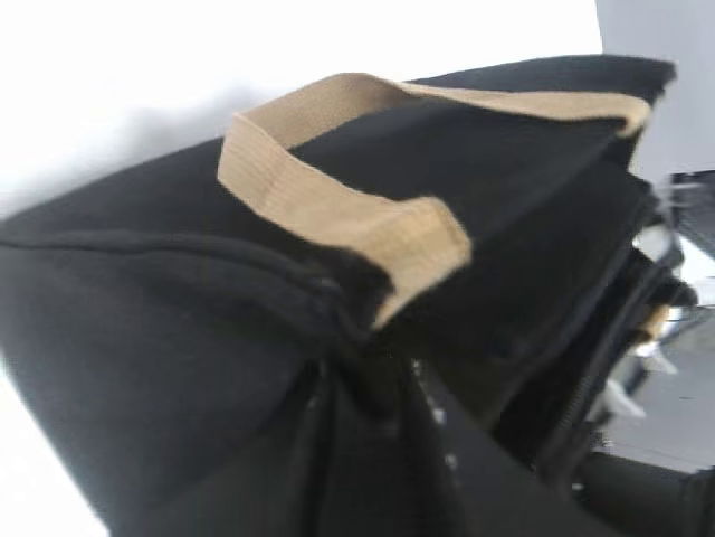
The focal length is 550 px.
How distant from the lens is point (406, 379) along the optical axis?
4.37 inches

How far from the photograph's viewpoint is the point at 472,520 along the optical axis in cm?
6.5

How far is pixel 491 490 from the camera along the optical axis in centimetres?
7.2

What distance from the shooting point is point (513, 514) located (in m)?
0.07

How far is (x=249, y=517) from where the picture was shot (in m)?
0.06

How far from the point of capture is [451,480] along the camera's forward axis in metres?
0.07
